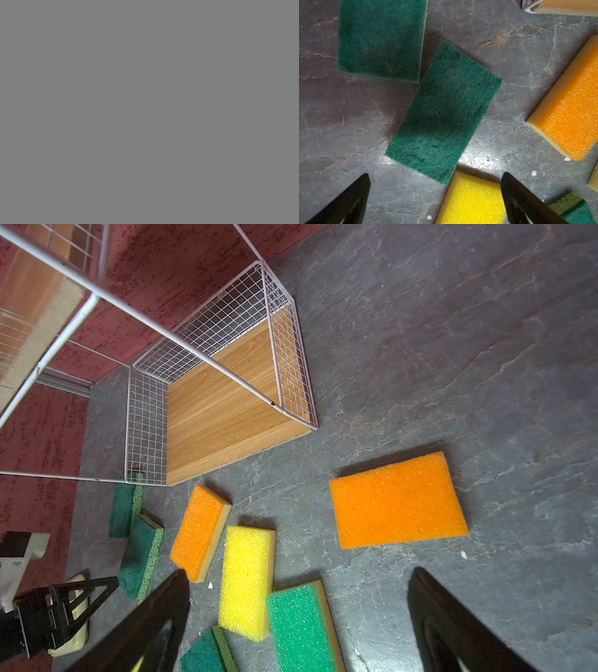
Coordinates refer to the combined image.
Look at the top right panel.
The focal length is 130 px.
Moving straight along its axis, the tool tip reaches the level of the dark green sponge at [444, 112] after five centimetres.
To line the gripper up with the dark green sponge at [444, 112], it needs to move one centimetre right.
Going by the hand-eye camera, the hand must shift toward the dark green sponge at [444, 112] up.
